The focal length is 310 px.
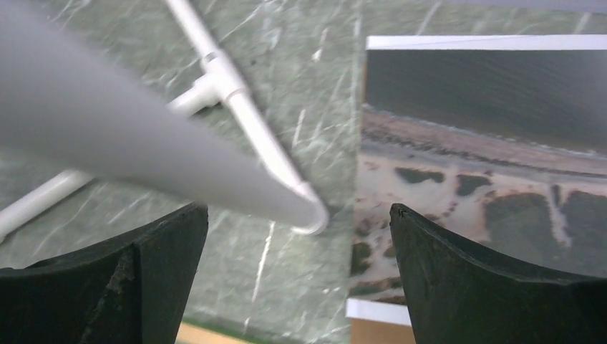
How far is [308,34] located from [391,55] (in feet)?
0.342

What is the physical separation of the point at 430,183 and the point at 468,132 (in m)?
0.066

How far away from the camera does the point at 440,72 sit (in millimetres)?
332

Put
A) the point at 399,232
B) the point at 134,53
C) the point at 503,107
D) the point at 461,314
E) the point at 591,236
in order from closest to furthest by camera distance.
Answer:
the point at 461,314 < the point at 399,232 < the point at 591,236 < the point at 503,107 < the point at 134,53

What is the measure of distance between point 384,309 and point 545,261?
149mm

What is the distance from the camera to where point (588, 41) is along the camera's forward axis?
1.034 ft

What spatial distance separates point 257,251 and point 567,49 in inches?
15.04

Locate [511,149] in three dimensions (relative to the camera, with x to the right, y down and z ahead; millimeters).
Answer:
(198, -21, 301)

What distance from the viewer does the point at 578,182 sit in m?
0.284

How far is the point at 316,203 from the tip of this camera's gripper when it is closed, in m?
0.160

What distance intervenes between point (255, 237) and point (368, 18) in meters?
0.284

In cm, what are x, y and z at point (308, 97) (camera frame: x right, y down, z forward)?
(0.0, -8.4, 35.7)

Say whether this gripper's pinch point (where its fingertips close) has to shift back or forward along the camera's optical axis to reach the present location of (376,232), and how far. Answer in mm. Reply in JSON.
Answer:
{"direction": "forward", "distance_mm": 153}

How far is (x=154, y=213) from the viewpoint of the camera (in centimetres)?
35.3

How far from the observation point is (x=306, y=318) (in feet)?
0.979

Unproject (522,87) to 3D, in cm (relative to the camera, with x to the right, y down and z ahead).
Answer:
(21.8, -8.5, 31.4)

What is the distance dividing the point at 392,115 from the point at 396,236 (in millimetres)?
214

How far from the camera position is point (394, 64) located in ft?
1.126

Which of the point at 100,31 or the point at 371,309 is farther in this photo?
the point at 100,31

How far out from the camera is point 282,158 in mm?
328

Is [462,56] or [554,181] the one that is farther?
[462,56]

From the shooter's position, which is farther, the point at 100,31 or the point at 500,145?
the point at 100,31

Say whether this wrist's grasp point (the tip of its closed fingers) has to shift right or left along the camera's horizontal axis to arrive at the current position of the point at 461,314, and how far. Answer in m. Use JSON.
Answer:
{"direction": "right", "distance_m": 0.045}

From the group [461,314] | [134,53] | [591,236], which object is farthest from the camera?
[134,53]

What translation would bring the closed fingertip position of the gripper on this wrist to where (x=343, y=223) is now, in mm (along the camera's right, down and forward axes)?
(41, 35, 165)

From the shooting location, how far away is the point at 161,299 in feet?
0.344

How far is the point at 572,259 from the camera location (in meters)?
0.270
